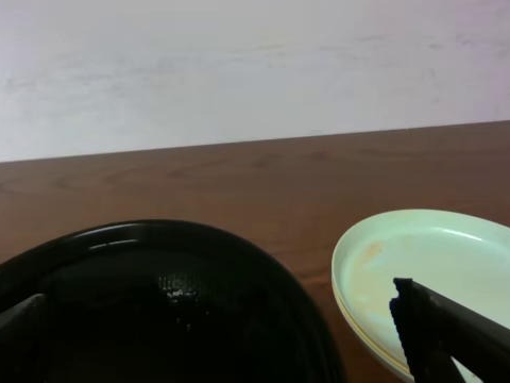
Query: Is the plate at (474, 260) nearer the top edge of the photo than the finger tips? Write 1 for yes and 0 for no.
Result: 1.
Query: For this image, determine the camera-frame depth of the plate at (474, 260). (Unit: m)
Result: Around 0.304m.
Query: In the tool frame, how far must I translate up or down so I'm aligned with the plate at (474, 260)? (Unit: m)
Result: 0.112m down.
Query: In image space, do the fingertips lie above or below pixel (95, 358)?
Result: Above.
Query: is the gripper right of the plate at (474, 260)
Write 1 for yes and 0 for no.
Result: 0
